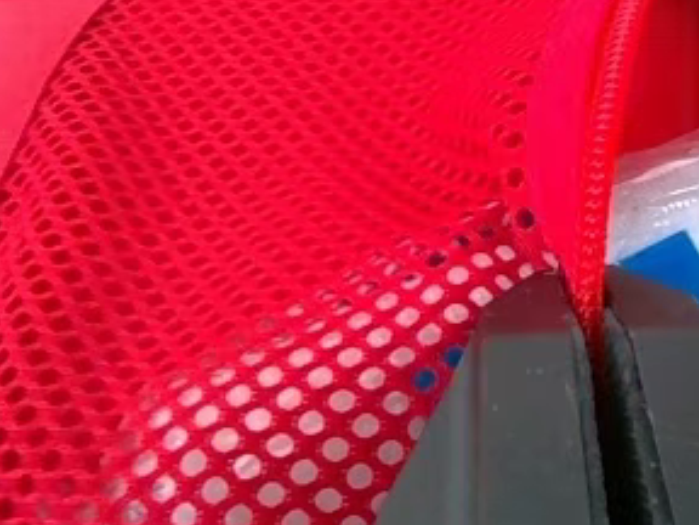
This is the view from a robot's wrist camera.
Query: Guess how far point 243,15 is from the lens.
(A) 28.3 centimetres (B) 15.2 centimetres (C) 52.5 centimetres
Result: B
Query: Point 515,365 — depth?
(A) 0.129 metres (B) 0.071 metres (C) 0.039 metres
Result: B
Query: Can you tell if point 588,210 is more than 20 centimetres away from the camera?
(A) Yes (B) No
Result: B
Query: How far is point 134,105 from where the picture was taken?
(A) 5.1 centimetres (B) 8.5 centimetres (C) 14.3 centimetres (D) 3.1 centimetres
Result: C
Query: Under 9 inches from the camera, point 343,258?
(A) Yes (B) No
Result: A
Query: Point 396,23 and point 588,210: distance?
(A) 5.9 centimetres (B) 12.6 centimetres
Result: A
